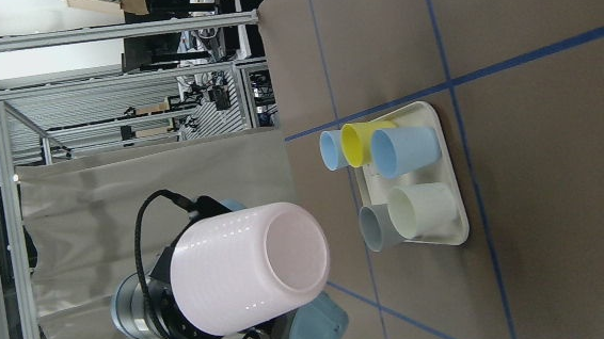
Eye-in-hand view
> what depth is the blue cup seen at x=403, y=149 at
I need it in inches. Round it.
It's roughly 30 in from the lens.
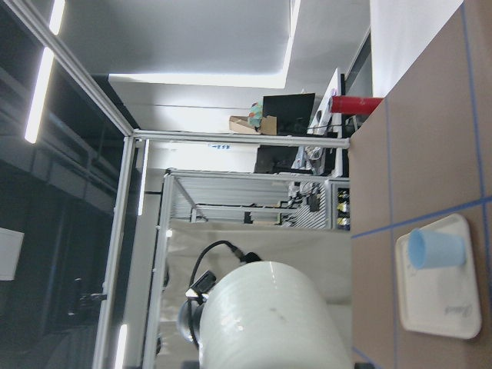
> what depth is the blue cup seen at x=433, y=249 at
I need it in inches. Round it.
It's roughly 25 in from the lens.
